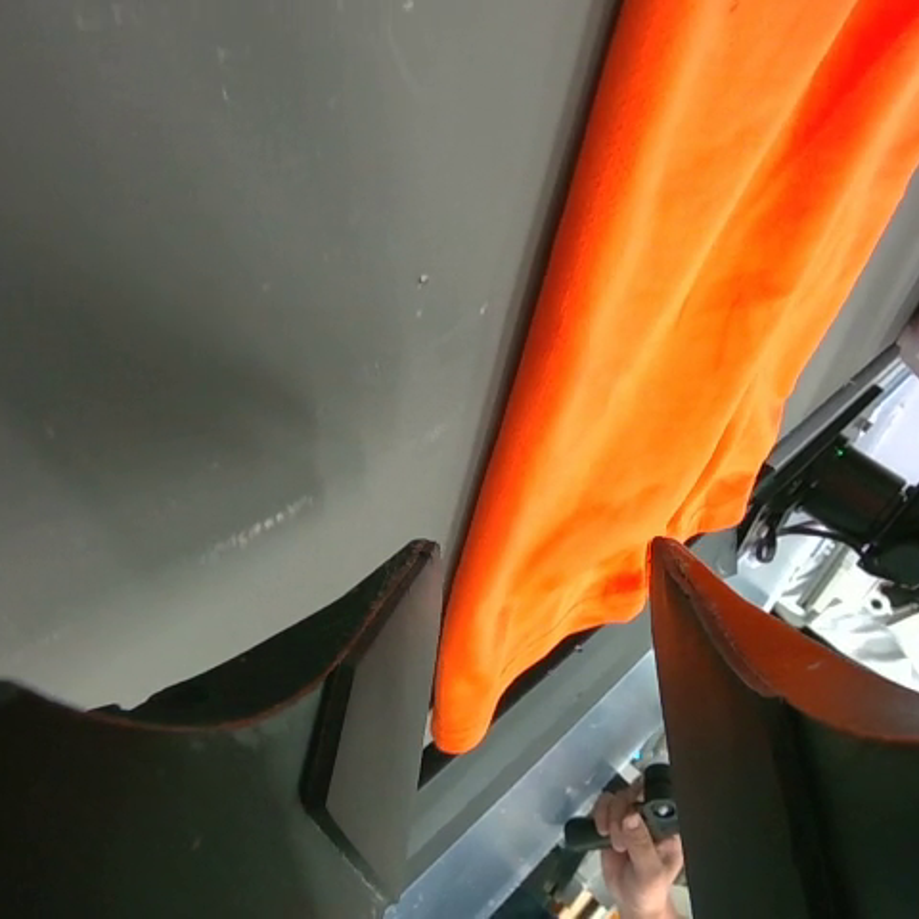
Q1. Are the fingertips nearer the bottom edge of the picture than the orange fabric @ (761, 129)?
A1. Yes.

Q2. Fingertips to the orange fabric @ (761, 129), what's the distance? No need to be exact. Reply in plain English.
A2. Distance is 11 cm.

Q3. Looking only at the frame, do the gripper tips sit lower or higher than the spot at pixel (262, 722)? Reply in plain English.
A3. The gripper tips are higher in the frame.

